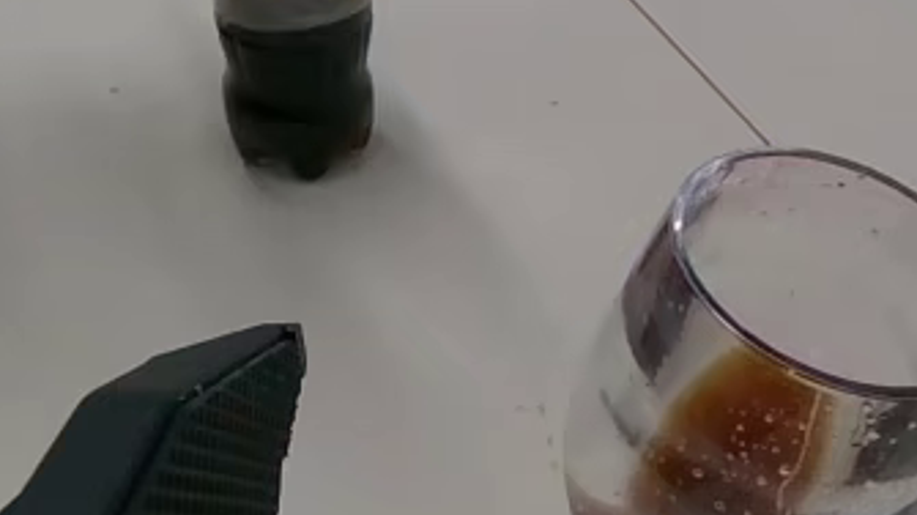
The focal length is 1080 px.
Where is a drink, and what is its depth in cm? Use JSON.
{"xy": [299, 91], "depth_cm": 40.5}
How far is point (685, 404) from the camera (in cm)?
17.4
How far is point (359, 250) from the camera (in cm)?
41.1
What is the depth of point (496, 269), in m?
0.410
